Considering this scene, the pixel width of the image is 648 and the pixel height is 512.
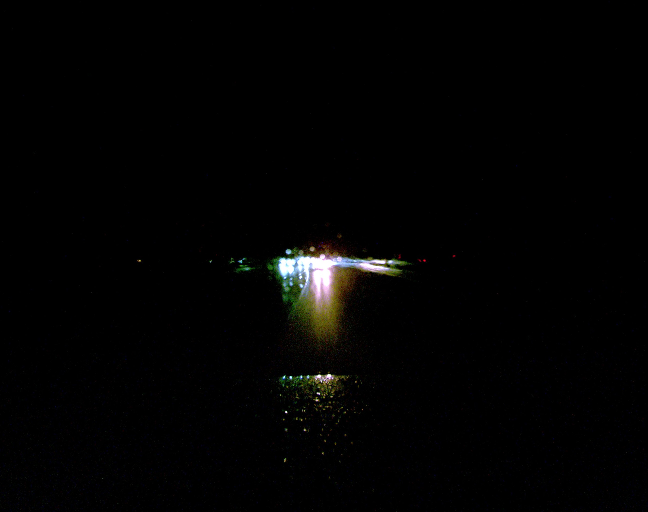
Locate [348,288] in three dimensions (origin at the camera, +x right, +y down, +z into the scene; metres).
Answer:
(1.16, 1.53, 11.64)

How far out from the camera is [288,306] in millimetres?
8030

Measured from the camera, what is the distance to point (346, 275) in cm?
1853

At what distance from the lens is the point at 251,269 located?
34.6m

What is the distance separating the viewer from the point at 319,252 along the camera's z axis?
2661 inches

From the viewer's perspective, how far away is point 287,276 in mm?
21848

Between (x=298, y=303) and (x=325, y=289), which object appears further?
(x=325, y=289)

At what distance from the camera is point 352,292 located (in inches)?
414

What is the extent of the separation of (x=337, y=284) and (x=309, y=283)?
2274mm

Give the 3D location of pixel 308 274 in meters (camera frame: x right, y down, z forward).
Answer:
(-1.74, 1.58, 23.17)

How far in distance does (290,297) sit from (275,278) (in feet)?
35.4

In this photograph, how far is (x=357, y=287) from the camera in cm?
1174

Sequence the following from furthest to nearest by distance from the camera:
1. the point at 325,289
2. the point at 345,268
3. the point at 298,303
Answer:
the point at 345,268 → the point at 325,289 → the point at 298,303

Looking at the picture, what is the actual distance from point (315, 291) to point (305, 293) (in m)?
0.54

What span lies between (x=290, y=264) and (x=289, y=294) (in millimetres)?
37680

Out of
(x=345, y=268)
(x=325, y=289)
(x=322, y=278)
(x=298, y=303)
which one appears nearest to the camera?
(x=298, y=303)

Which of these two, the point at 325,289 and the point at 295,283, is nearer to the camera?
the point at 325,289

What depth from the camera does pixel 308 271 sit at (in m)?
27.9

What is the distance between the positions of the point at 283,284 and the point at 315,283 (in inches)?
85.5

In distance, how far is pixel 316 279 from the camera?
16.7 meters

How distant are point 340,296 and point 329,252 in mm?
53253

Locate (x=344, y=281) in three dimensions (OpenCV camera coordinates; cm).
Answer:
(121, 150, 1463)

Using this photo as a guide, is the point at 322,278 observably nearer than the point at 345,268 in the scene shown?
Yes
